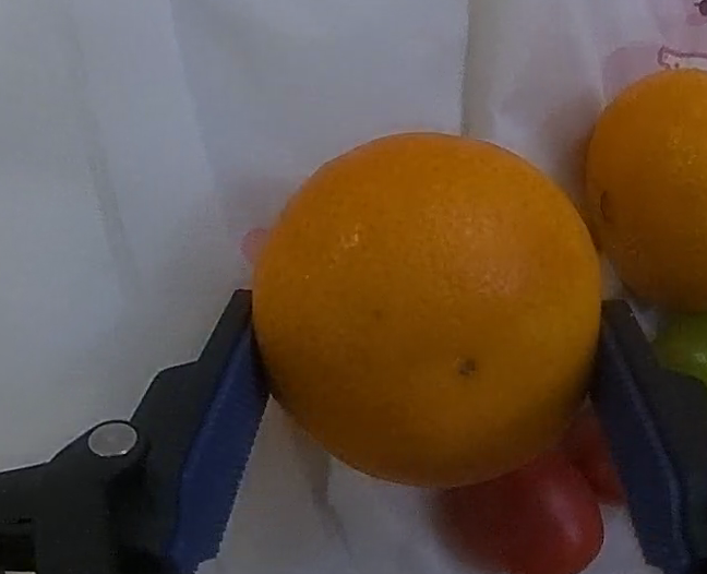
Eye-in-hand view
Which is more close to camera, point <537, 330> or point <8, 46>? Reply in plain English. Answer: Closer: point <537, 330>
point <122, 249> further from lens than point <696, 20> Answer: No.
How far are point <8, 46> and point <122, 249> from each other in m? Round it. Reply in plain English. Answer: Best guess: 0.06m.
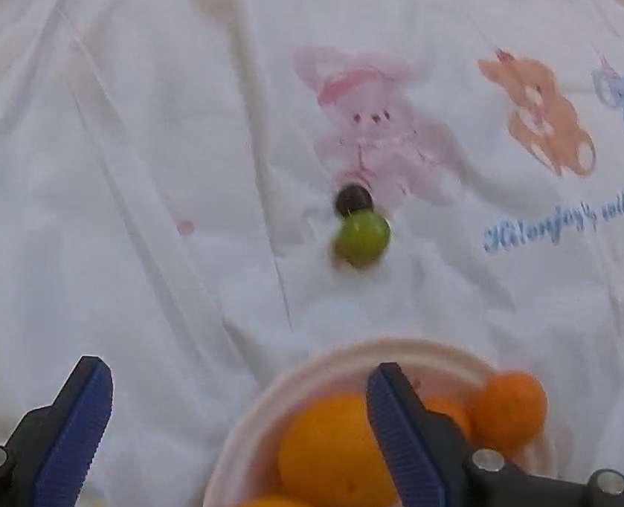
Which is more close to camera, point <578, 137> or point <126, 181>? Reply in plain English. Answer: Closer: point <126, 181>
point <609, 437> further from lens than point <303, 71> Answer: No.
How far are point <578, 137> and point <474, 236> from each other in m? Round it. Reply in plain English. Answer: Best guess: 0.17m.
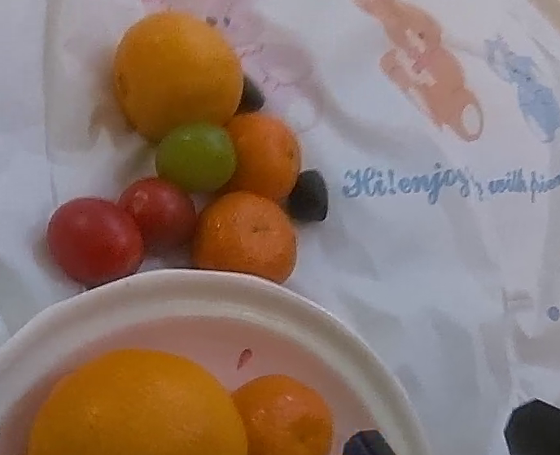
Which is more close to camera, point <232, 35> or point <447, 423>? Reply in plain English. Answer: Closer: point <447, 423>
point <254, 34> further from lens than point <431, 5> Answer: No.
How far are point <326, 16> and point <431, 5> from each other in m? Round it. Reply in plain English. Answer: Best guess: 0.15m.
